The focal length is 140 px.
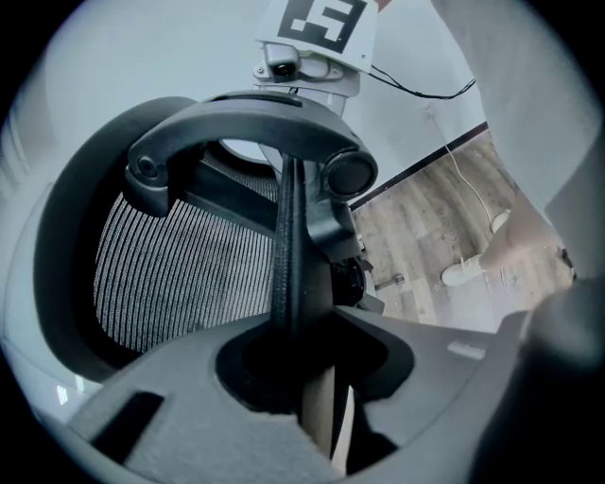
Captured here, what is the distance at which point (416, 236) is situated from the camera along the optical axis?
2.941ft

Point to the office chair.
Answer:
(181,275)

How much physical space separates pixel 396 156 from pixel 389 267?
2.847 feet

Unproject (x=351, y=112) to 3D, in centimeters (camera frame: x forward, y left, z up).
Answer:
(63.9, -27.1, 75.7)

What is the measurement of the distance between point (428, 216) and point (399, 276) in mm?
502

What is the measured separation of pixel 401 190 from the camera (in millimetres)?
1059

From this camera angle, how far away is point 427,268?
2.581 feet

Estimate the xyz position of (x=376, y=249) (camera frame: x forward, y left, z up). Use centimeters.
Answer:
(113.1, -61.0, -6.3)

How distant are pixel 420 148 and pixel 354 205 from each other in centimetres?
77.8

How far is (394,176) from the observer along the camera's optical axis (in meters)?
1.062

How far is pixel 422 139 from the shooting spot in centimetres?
71.2

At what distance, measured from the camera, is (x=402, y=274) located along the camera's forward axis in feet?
3.009

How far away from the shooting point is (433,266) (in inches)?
29.96

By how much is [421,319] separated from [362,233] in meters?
0.848

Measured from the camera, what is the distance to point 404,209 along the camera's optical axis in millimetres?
1012
